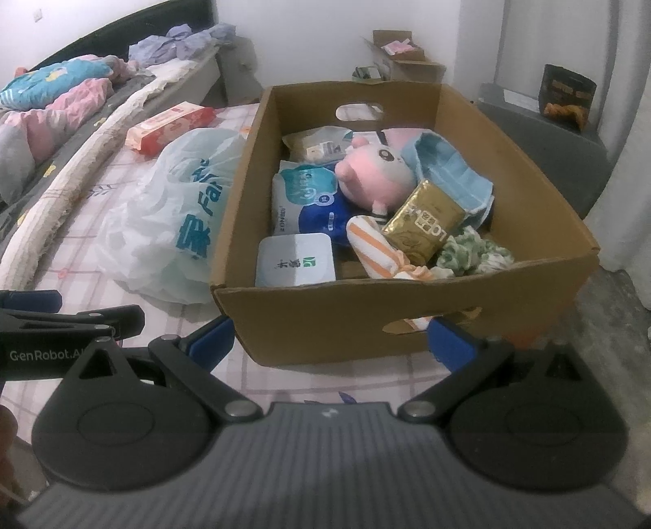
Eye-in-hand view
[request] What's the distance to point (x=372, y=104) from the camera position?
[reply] About 469 millimetres from the camera.
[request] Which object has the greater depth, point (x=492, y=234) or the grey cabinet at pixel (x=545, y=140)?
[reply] Farther: the grey cabinet at pixel (x=545, y=140)
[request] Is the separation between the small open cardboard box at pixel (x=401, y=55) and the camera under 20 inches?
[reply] No
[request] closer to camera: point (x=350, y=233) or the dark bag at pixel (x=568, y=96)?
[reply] Looks like point (x=350, y=233).
